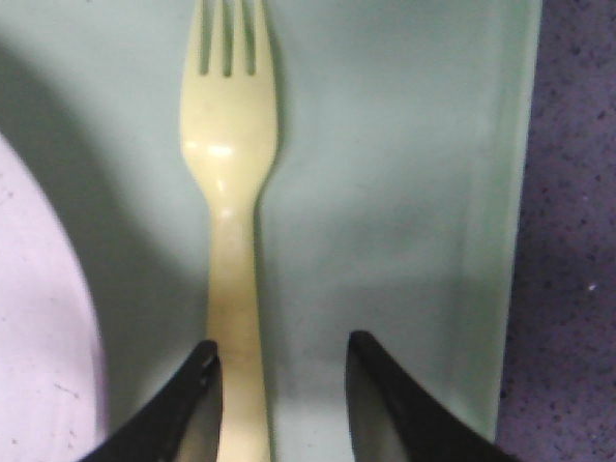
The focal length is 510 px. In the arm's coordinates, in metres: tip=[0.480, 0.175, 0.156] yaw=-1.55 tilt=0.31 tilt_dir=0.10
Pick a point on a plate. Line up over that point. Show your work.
Plate: pixel (386, 223)
Spot straight below the gripper: (296, 340)
Offset right in the image ≈ 0.027 m
Offset up in the image ≈ 0.033 m
Image right, in the arm's axes = (cos(yaw), sin(yaw)) = (cos(-1.55), sin(-1.55)) = (0.021, -1.000)
Image up, in the arm's axes = (-sin(yaw), cos(yaw)) = (1.000, 0.021)
Move = offset right × image right + offset up × image up = 0.027 × (0.021, -1.000) + 0.033 × (1.000, 0.021) = (0.034, -0.026) m
Target = tip + move = (0.480, 0.175) + (0.034, -0.026) = (0.514, 0.149) m
Distance to move = √(0.034² + (-0.026)²) = 0.043 m
Already lined up (within 0.02 m)? 0.043 ≥ 0.02, so no
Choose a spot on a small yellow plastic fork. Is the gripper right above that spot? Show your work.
Small yellow plastic fork: pixel (228, 108)
Spot straight below the gripper: (296, 340)
Offset right in the image ≈ -0.018 m
Offset up in the image ≈ 0.066 m
Image right, in the arm's axes = (cos(yaw), sin(yaw)) = (cos(-1.55), sin(-1.55)) = (0.021, -1.000)
Image up, in the arm's axes = (-sin(yaw), cos(yaw)) = (1.000, 0.021)
Move = offset right × image right + offset up × image up = -0.018 × (0.021, -1.000) + 0.066 × (1.000, 0.021) = (0.066, 0.019) m
Target = tip + move = (0.480, 0.175) + (0.066, 0.019) = (0.546, 0.194) m
Distance to move = √(0.066² + 0.019²) = 0.069 m
Lined up (within 0.02 m)? 0.069 ≥ 0.02, so no
